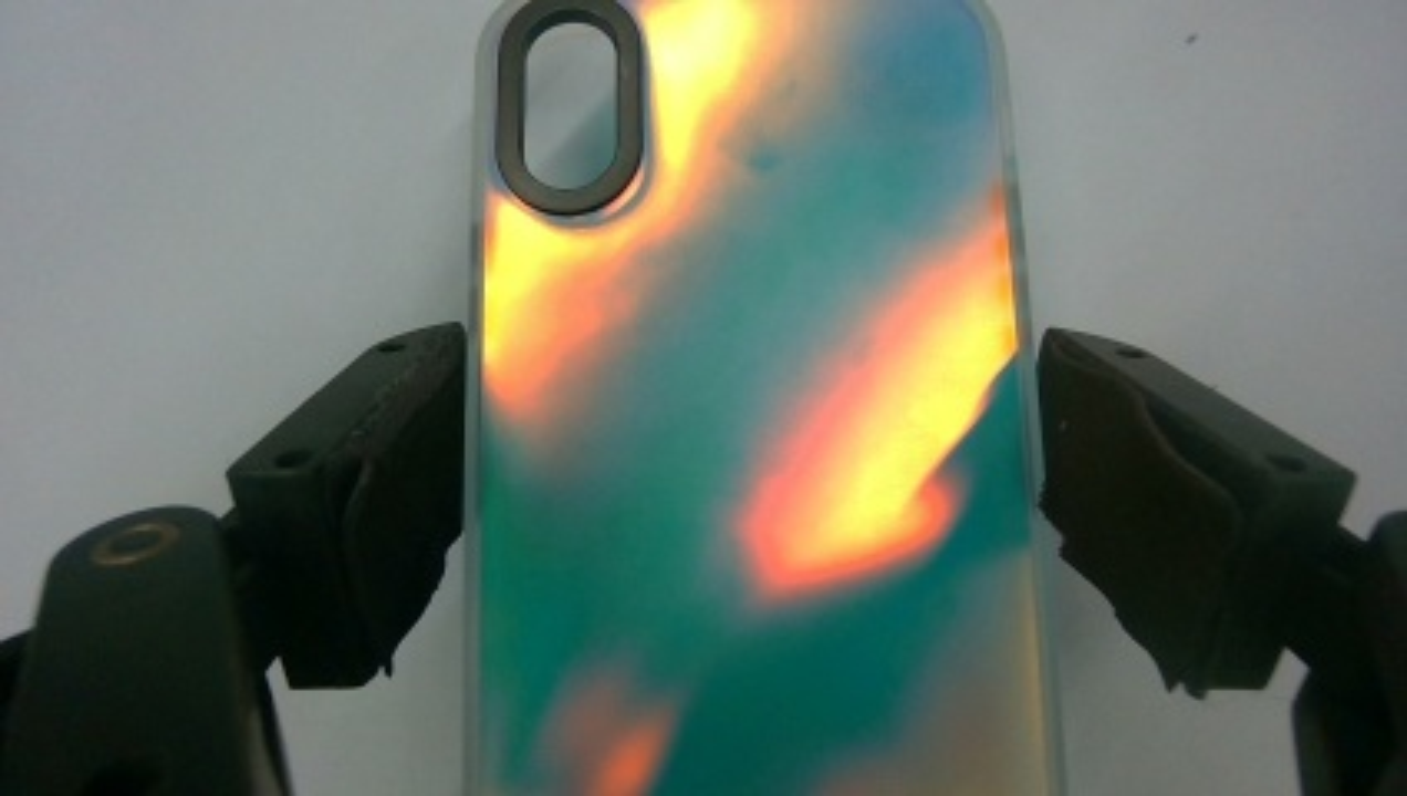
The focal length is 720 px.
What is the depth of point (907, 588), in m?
0.086
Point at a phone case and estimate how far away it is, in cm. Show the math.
Position in the image: (754, 432)
Opposite edges: (469, 398), (1027, 398)
Size in pixels = 1027 - 469 = 558 px
Actual size: about 6.8 cm
Distance = focal length * actual size / size in pixels = 720 * 6.8 / 558 = 8.8 cm
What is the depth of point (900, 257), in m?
0.091
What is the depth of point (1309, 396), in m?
0.110
